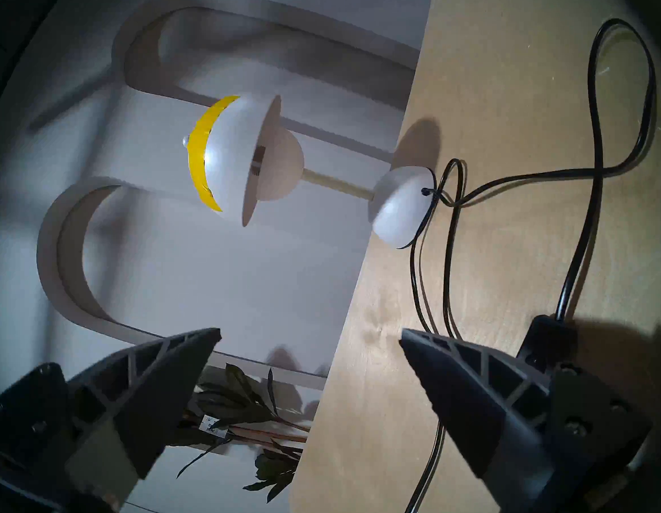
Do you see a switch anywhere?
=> yes
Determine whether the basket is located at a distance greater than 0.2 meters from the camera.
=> not visible
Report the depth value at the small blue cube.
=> not in view
